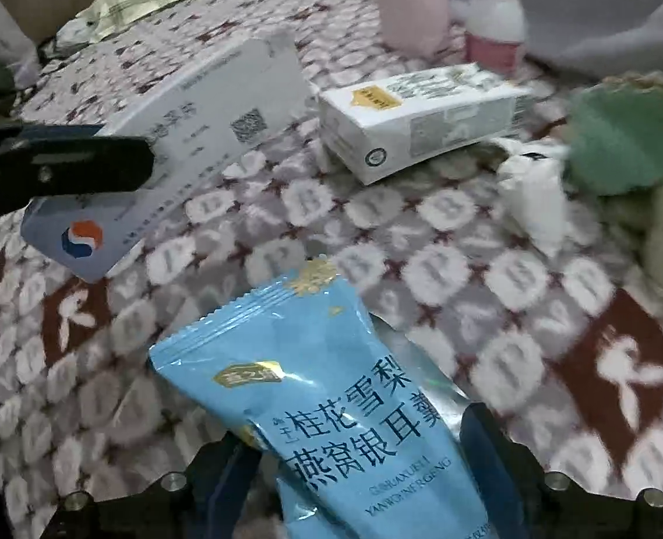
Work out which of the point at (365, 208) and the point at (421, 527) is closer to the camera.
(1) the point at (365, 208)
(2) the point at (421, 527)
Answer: (2) the point at (421, 527)
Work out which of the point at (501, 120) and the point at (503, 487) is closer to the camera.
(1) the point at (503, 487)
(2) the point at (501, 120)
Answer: (1) the point at (503, 487)
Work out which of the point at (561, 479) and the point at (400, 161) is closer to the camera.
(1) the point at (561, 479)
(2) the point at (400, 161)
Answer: (1) the point at (561, 479)
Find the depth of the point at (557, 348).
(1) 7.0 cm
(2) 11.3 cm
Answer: (2) 11.3 cm
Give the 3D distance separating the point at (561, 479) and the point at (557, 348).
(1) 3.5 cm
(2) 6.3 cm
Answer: (2) 6.3 cm
